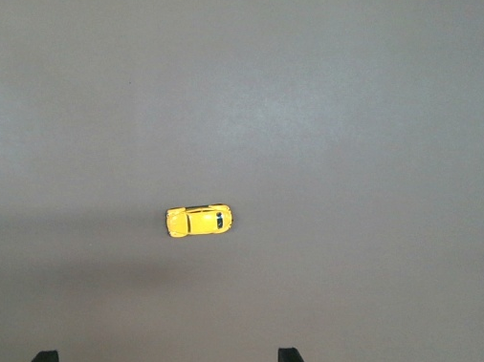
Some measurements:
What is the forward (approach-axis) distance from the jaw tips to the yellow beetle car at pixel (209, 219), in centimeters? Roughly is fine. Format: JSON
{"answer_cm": 42}
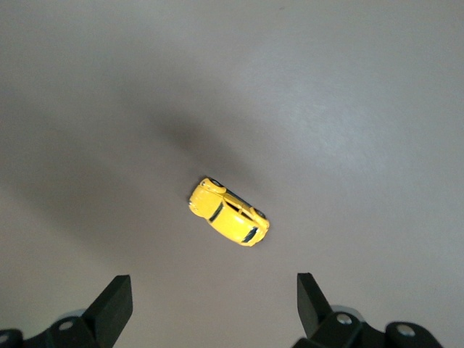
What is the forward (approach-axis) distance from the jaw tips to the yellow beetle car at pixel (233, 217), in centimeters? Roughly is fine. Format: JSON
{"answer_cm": 16}
